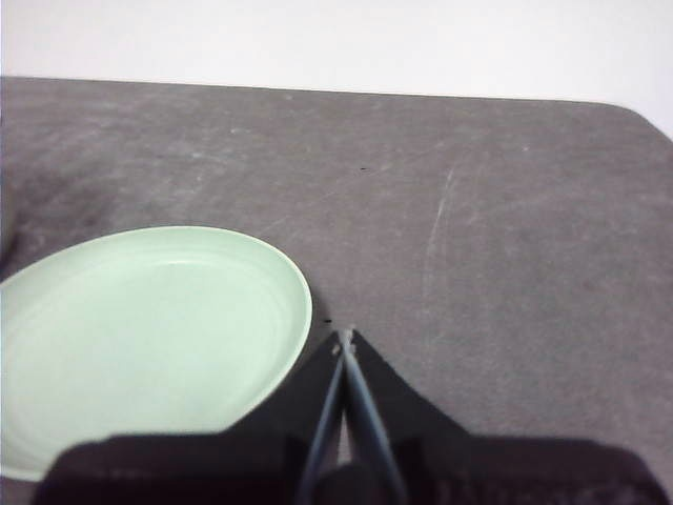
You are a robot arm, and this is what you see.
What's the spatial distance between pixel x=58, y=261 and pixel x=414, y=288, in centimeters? Roughly 24.5 cm in a straight line.
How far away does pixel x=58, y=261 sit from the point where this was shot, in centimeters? Around 32.1 cm.
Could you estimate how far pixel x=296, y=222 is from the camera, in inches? 16.3 in or so.
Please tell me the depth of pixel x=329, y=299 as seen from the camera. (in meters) Looks like 0.329 m.
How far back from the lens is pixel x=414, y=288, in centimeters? Estimated at 33.9 cm.
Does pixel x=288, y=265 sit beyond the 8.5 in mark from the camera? yes
